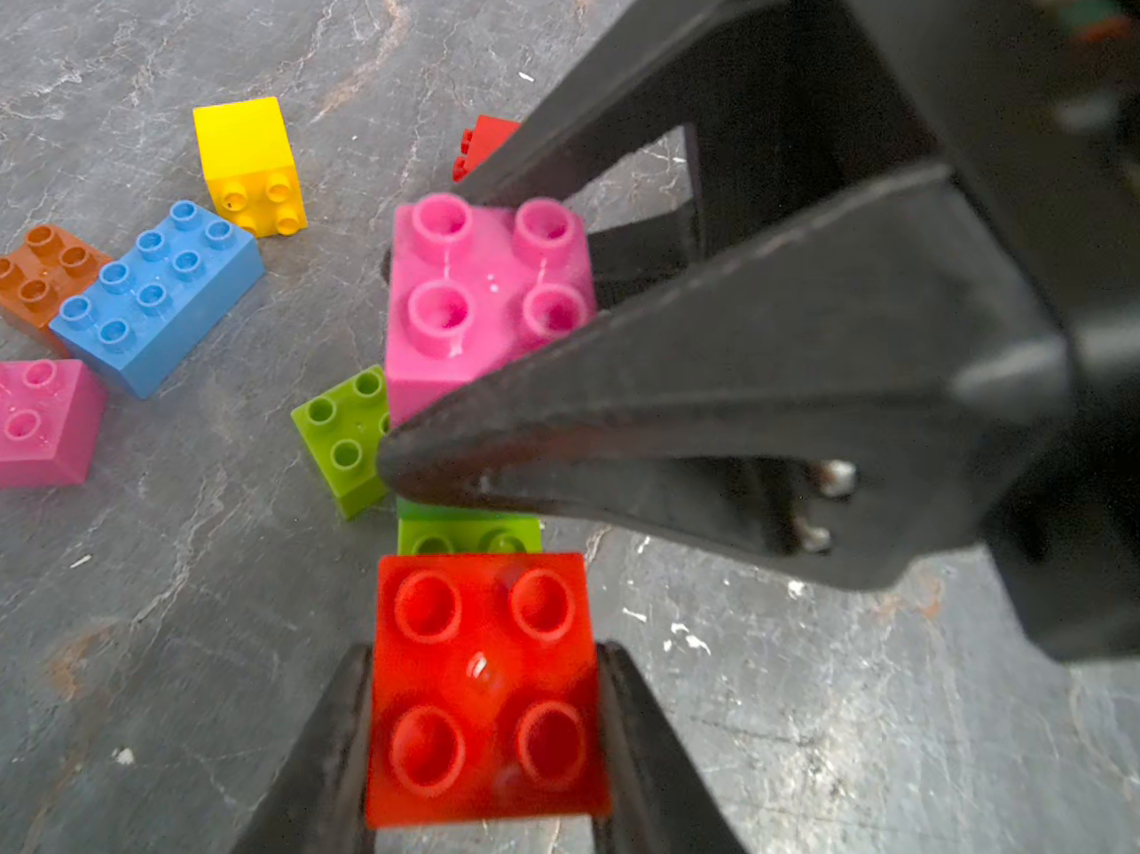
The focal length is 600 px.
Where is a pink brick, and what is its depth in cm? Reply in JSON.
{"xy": [20, 430], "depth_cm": 17.5}
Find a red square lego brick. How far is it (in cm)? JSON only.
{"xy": [482, 645], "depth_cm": 8.6}
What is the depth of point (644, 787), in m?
0.067
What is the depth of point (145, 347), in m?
0.193
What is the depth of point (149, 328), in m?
0.196
